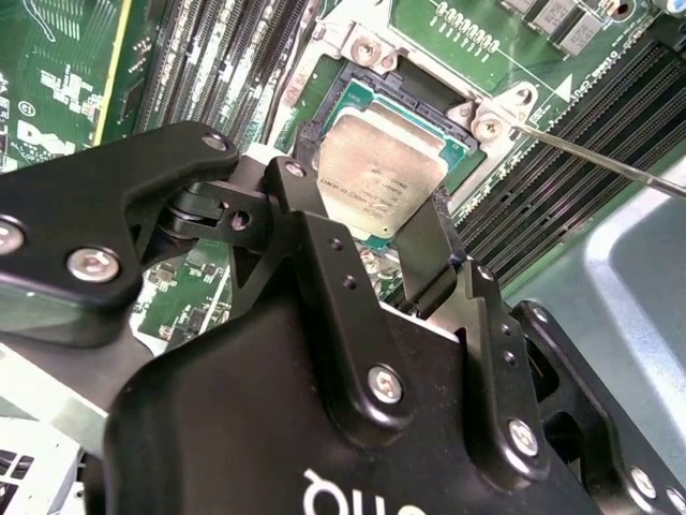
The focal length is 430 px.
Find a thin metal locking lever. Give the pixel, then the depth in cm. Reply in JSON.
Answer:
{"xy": [600, 161], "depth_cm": 10.4}

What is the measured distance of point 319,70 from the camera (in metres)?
0.130

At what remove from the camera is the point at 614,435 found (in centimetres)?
9.4

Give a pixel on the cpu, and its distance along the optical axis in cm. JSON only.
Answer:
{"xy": [378, 170], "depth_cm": 14.5}

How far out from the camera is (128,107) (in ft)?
0.407

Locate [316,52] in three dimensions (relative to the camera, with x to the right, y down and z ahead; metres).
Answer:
(-0.007, -0.061, 0.126)

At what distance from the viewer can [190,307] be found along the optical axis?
0.206m

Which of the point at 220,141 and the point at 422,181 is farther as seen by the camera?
the point at 422,181

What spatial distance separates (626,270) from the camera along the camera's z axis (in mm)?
154

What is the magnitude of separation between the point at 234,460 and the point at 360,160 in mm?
108

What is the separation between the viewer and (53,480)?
21.1cm

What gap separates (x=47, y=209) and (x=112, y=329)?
0.022 metres

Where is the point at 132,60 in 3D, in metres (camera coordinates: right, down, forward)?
(-0.054, -0.051, 0.109)

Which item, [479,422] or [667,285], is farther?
[667,285]

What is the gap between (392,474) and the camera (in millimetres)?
63

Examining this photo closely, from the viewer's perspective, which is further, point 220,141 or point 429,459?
point 220,141

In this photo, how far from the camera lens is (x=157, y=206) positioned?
9.1 centimetres

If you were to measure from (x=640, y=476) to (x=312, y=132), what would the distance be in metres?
0.120
